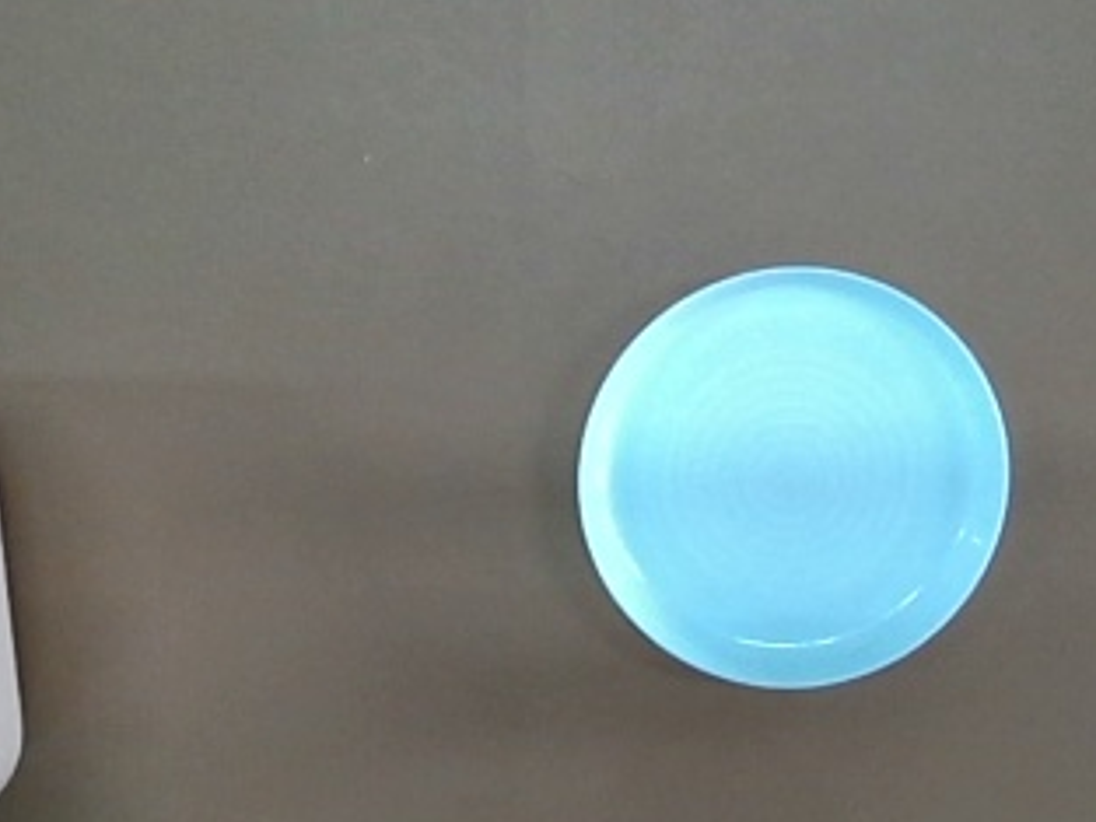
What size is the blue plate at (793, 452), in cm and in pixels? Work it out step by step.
Actual span ≈ 18.3 cm
Opposite edges: (643, 628), (945, 326)
Apparent span = √((945 - 643)² + (628 - 326)²) = 427 px
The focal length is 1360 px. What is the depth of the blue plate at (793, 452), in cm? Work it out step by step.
Depth = focal length × actual span / apparent span = 1360 × 18.3 / 427 = 58.3 cm
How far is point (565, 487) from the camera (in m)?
0.60
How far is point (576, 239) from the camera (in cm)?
58.0
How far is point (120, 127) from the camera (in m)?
0.57
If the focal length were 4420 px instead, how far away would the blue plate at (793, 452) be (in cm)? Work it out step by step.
Depth = focal length × actual span / apparent span = 4420 × 18.3 / 427 = 189.4 cm
